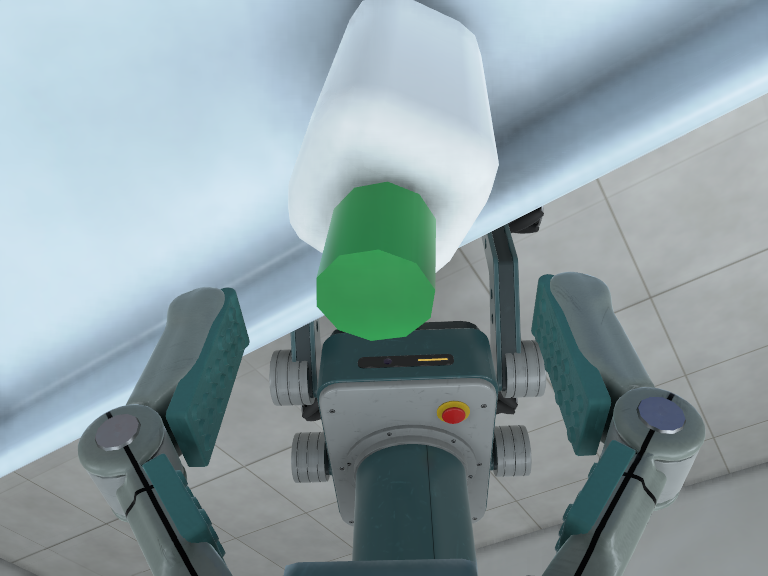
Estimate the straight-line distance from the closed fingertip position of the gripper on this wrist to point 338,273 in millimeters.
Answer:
15

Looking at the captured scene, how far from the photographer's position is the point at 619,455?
0.082m

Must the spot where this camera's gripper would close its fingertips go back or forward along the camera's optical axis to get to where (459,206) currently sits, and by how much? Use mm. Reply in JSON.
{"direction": "forward", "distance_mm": 32}

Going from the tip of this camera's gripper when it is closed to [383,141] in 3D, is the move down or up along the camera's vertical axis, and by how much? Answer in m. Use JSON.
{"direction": "up", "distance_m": 0.043}

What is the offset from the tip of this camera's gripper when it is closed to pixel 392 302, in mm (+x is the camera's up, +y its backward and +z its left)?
(3, -10, -1)

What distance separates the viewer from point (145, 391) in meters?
0.097

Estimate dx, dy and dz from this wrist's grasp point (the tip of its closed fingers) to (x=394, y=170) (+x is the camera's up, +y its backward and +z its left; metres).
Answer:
(0.036, -0.026, -0.002)

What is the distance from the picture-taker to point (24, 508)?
182.1 cm

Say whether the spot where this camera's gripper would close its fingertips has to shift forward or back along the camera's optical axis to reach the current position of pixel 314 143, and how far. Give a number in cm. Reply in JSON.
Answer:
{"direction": "forward", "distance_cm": 2.9}

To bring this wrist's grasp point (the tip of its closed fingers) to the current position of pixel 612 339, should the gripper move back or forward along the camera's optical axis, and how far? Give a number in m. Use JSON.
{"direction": "back", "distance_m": 0.020}

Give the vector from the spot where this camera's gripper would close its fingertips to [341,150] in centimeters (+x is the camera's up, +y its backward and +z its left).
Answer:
(4.1, -2.5, 1.2)

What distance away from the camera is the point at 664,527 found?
5.543 feet

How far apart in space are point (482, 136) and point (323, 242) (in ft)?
0.174

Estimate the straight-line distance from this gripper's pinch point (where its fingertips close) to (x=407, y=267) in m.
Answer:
0.012

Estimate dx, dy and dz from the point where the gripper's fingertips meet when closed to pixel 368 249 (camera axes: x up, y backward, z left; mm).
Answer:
(14, -1, 4)

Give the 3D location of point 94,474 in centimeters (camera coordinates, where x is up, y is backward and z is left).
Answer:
(-2.8, -8.6, 4.4)

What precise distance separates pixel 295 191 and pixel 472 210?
0.163 ft

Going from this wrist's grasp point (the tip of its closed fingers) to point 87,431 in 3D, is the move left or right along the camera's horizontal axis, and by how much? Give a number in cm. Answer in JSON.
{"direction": "left", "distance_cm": 4.8}

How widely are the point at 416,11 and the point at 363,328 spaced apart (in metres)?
0.130

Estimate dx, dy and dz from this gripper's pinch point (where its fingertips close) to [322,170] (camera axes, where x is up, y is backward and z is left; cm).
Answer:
(3.7, -2.9, 1.7)
